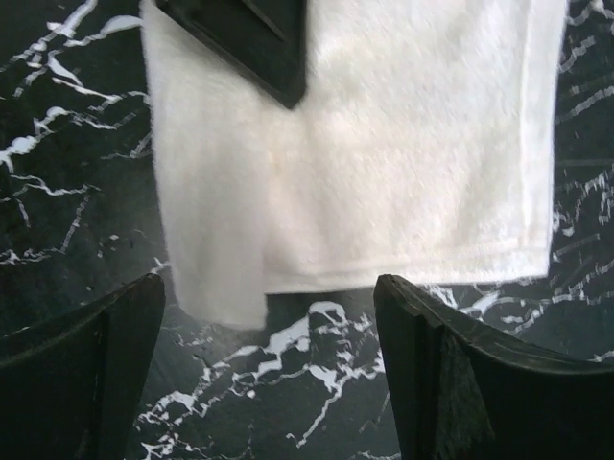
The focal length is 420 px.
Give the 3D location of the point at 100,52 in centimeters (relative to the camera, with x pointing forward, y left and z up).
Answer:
(22.0, 11.2, 9.6)

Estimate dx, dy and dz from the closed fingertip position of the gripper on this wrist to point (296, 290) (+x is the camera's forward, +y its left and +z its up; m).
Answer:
(0.080, -0.008, -0.015)

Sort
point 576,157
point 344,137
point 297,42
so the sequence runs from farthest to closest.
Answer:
point 576,157
point 344,137
point 297,42

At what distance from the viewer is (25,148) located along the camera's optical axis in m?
0.224

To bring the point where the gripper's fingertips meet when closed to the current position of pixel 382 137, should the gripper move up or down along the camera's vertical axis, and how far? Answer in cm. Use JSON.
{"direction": "up", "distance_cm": 6.6}

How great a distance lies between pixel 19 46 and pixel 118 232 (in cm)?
11.3

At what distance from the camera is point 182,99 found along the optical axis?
0.621 ft

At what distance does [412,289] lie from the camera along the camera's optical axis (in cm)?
12.4

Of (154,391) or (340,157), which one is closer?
(340,157)

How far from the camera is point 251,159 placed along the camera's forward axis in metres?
0.193

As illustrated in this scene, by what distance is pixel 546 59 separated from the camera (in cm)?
20.7

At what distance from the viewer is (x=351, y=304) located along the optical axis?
0.788 ft

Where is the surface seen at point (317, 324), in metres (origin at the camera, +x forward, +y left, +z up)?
(0.241, -0.006, -0.055)

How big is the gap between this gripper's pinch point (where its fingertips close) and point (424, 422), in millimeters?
71

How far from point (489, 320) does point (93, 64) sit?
0.868ft

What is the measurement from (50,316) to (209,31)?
0.185 meters

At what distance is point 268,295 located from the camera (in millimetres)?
238

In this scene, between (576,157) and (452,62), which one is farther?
(576,157)

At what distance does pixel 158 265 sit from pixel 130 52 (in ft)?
0.386

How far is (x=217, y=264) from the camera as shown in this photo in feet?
0.620

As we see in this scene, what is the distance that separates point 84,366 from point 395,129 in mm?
177

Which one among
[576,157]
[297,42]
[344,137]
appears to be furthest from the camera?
[576,157]

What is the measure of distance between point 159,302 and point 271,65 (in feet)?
0.383

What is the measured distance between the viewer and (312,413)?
247mm

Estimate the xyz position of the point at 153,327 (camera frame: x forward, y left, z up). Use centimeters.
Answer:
(13.3, 5.0, -3.2)

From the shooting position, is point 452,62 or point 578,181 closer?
point 452,62

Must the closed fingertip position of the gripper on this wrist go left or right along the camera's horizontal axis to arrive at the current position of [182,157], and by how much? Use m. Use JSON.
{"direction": "left", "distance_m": 0.044}
